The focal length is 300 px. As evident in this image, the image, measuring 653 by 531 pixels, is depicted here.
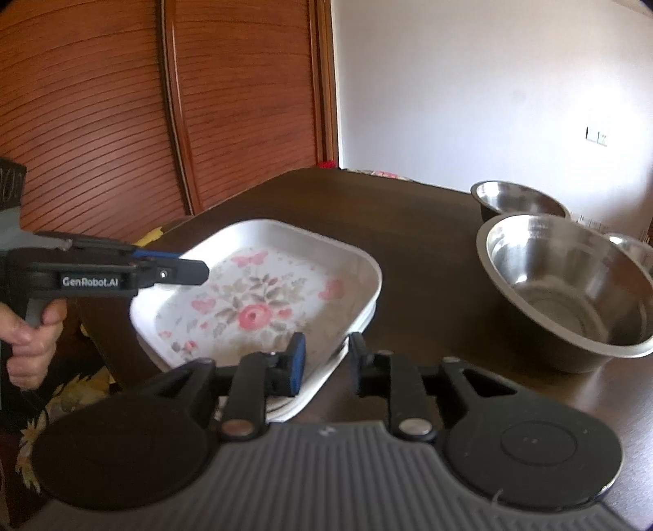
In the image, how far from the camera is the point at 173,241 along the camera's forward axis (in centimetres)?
34.4

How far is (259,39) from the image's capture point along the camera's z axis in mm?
823

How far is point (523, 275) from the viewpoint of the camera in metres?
0.211

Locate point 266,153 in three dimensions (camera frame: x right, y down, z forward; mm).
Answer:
(-229, -430, 1049)

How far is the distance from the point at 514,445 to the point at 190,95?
971 mm

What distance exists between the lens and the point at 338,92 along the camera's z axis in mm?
2066

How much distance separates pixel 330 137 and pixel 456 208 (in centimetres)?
111.3

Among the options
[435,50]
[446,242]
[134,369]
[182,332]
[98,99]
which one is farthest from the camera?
[435,50]

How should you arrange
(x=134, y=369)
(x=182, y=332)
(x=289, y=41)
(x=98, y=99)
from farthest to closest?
(x=289, y=41)
(x=98, y=99)
(x=134, y=369)
(x=182, y=332)

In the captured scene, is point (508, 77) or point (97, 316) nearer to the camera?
point (97, 316)

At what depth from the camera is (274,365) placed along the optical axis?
0.292 feet

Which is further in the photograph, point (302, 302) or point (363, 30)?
point (363, 30)

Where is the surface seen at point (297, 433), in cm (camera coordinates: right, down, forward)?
(-0.6, 3.4, 5.7)

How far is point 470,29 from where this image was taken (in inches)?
50.26

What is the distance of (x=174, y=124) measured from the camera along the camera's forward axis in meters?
0.705

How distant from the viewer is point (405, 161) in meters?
2.057

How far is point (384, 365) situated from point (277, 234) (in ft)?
0.407

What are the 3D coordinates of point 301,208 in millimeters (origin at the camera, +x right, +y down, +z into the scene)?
(-36, -82, 392)

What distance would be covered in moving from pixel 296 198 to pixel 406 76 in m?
1.862

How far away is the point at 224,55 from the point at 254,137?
0.326m

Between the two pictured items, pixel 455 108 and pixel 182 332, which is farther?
pixel 455 108

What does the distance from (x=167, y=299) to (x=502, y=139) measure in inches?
79.70

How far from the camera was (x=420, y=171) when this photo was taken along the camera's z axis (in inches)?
79.87
